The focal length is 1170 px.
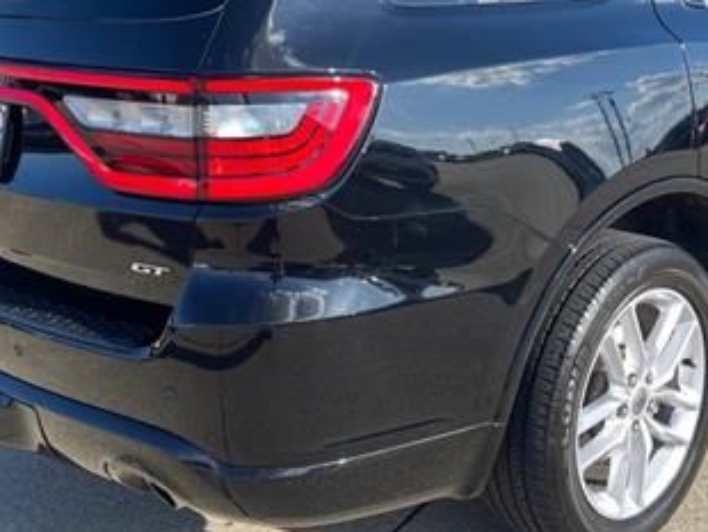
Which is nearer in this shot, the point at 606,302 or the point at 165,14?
the point at 165,14

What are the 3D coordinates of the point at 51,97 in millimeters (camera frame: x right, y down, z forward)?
(-591, -333, 2348)

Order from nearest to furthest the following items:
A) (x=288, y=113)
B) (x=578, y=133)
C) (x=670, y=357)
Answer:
(x=288, y=113) < (x=578, y=133) < (x=670, y=357)

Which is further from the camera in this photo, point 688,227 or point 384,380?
point 688,227

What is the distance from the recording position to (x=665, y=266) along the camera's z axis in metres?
2.78

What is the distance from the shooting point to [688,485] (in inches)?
121

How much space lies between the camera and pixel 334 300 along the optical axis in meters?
2.16

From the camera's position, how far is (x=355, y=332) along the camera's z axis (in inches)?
86.6

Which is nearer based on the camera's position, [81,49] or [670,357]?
[81,49]

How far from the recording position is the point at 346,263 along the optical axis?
2.17 meters

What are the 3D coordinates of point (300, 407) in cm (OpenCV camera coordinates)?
(-10, 26, 222)

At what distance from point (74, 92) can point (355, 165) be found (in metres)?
0.58

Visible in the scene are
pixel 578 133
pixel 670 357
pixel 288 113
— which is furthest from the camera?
pixel 670 357

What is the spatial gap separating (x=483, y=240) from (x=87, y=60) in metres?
0.84

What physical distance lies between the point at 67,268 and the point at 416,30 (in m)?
0.85

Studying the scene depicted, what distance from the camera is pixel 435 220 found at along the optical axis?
2255 millimetres

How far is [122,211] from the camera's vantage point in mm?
2252

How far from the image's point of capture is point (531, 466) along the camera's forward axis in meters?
2.65

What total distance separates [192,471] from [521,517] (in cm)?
86

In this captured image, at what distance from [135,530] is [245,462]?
111cm

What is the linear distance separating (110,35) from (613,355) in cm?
138

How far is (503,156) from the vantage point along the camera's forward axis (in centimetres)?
234

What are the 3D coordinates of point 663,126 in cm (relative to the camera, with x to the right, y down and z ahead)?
(73, -33, 270)
